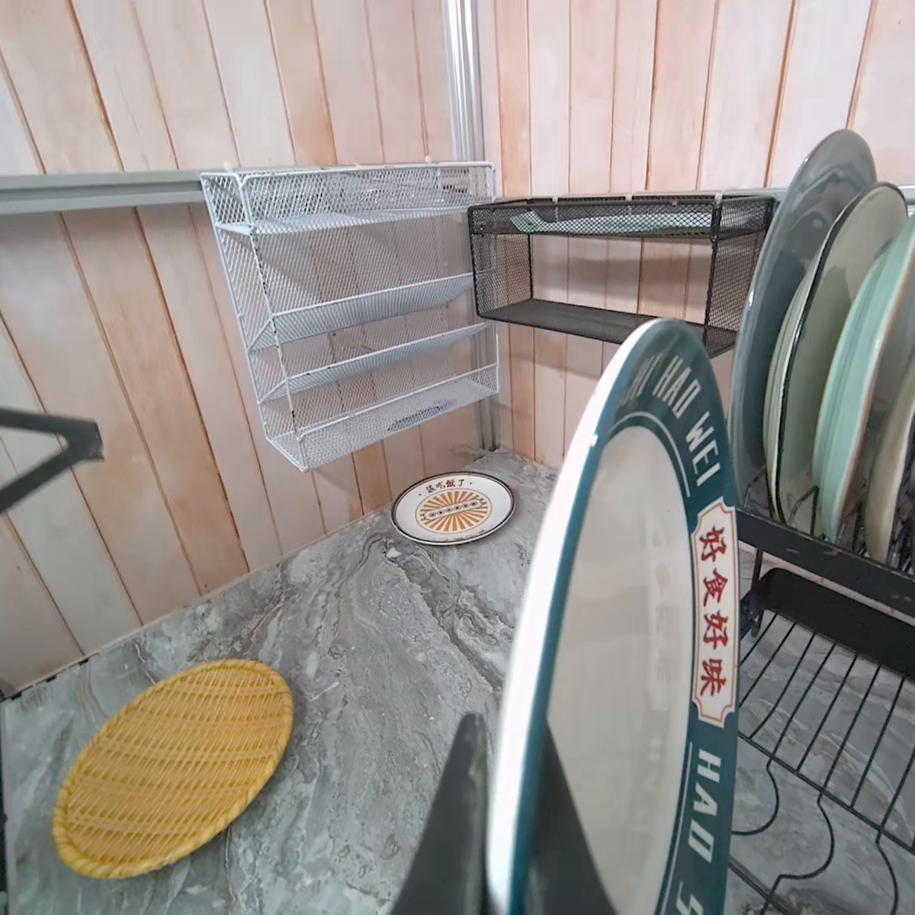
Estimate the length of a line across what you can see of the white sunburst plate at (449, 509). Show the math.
Physical size ≈ 17.5 cm
Edge pixels: (392, 516), (513, 501)
Size in pixels = √((513 − 392)² + (516 − 501)²) = 122 px
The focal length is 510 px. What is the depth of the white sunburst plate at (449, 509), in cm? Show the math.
Distance = focal length × physical size / size in pixels = 510 × 17.5 / 122 = 73.2 cm
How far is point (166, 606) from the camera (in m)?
0.67
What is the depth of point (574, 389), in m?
0.81
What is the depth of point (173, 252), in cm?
57.6
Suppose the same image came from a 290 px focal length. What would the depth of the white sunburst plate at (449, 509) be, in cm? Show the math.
Distance = focal length × physical size / size in pixels = 290 × 17.5 / 122 = 41.6 cm
